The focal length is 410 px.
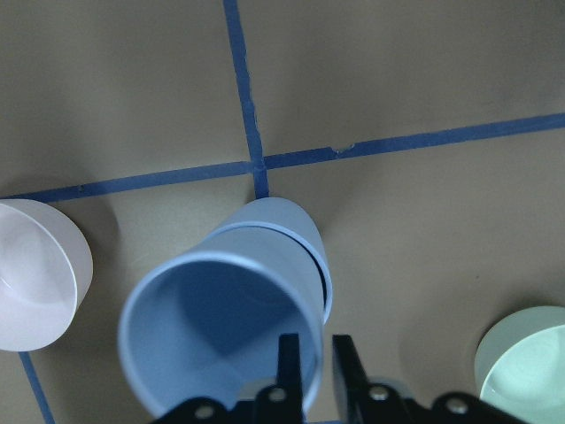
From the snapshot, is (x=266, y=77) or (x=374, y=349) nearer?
(x=266, y=77)

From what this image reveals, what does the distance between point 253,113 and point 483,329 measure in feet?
0.794

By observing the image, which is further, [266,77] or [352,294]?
[352,294]

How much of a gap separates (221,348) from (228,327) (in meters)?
0.016

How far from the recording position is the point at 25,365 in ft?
1.215

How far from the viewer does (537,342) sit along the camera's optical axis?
1.047 feet

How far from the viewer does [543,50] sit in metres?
0.261

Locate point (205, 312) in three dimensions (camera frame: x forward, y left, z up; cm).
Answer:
(22.9, 4.3, -5.6)

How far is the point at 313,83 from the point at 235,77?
0.053 metres

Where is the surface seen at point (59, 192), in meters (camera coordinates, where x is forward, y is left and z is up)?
(0.317, 0.171, 0.015)

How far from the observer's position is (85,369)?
365 millimetres

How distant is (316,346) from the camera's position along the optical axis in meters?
0.165

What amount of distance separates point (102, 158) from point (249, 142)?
111mm

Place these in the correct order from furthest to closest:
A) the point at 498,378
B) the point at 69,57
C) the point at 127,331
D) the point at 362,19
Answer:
the point at 498,378 → the point at 69,57 → the point at 362,19 → the point at 127,331

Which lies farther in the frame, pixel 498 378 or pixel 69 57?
pixel 498 378

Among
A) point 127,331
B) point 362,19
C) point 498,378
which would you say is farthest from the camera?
point 498,378

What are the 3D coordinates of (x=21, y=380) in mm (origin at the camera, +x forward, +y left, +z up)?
(375, 239, -154)

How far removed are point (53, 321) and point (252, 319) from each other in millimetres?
182

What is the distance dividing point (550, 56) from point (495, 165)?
76 millimetres

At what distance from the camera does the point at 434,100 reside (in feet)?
0.903

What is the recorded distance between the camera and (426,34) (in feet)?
0.866

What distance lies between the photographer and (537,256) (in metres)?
0.301

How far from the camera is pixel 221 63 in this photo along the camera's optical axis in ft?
0.918
